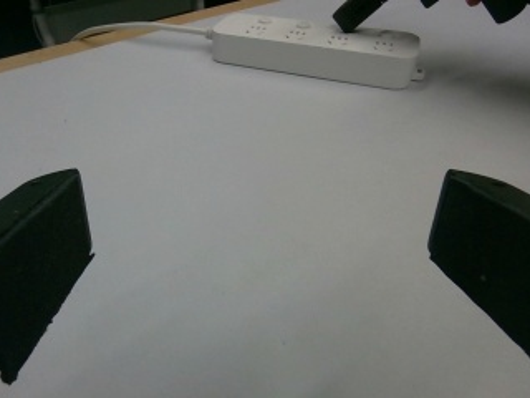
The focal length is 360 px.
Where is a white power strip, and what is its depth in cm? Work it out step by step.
Pixel: (366, 57)
Edges: (212, 38), (416, 62)
Span in the image = √((416 - 212)² + (62 - 38)²) = 205 px
Real span ≈ 19.9 cm
Depth = focal length × real span / span in the image = 360 × 19.9 / 205 = 34.9 cm
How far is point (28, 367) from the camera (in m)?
0.161
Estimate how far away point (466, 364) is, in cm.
15.7
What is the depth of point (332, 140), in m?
0.282
